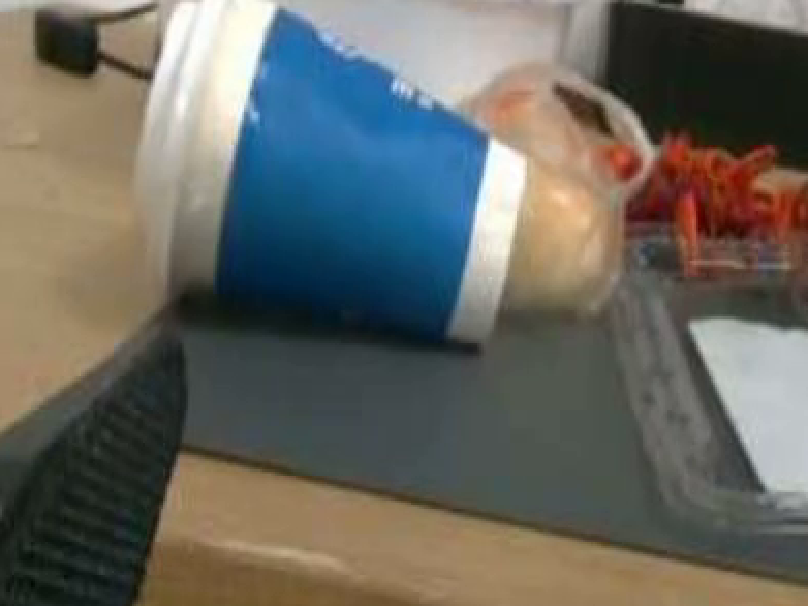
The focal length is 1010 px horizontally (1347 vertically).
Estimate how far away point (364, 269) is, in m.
0.333
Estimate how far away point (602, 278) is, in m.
0.394
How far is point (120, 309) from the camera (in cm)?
34.1
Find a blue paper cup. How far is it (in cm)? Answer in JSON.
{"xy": [306, 183], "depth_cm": 32.3}
